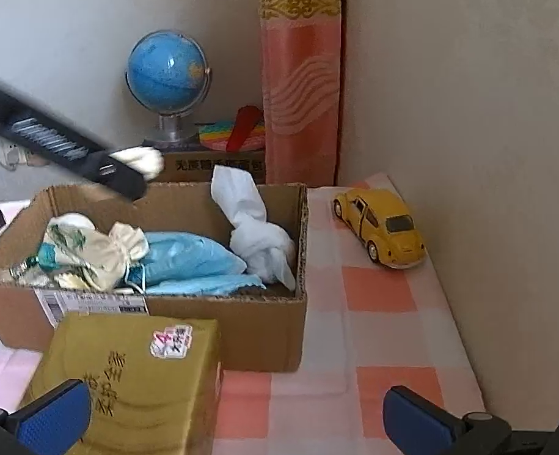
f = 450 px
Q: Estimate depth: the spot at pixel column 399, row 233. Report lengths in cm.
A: approximately 37.9 cm
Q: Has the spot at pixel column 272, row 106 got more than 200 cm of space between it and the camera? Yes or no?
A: no
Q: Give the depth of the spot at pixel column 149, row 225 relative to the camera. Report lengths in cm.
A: approximately 38.1 cm
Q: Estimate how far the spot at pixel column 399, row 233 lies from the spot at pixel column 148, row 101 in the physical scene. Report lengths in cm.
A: approximately 86.3 cm
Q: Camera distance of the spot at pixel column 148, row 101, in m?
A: approximately 1.063 m
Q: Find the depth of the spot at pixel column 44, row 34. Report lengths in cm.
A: approximately 110.9 cm
